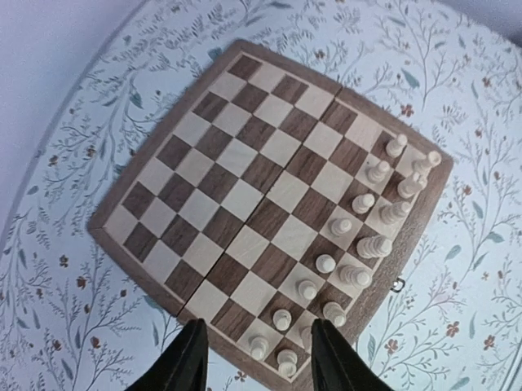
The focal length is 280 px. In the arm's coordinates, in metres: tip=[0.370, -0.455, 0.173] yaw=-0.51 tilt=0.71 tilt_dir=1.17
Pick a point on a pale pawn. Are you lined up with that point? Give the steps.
Pale pawn: at (395, 146)
Going straight down, the gripper lands at: (276, 293)
Error right in the image: about 0.117 m
Error up in the image: about 0.129 m
Image right, in the arm's axes = (cos(yaw), sin(yaw)) = (cos(-0.51), sin(-0.51)) = (0.873, -0.488)
Image up, in the arm's axes = (-sin(yaw), cos(yaw)) = (0.488, 0.873)
Move = error right * image right + error up * image up = 0.117 * (0.873, -0.488) + 0.129 * (0.488, 0.873) = (0.165, 0.056) m
Goal = tip + move = (0.370, -0.455) + (0.165, 0.056) = (0.535, -0.399) m
Length of the move = sqrt(0.165^2 + 0.056^2) = 0.174 m
Lined up (within 0.02 m)? 0.174 >= 0.02, so no
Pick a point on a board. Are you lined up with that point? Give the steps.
Board: at (216, 217)
Going straight down, the gripper lands at: (276, 293)
Error right in the image: about -0.053 m
Error up in the image: about 0.068 m
Image right, in the arm's axes = (cos(yaw), sin(yaw)) = (cos(-0.51), sin(-0.51)) = (0.873, -0.488)
Image up, in the arm's axes = (-sin(yaw), cos(yaw)) = (0.488, 0.873)
Move = error right * image right + error up * image up = -0.053 * (0.873, -0.488) + 0.068 * (0.488, 0.873) = (-0.013, 0.085) m
Goal = tip + move = (0.370, -0.455) + (-0.013, 0.085) = (0.357, -0.370) m
Length of the move = sqrt((-0.013)^2 + 0.085^2) = 0.086 m
Lined up (within 0.02 m)? 0.086 >= 0.02, so no
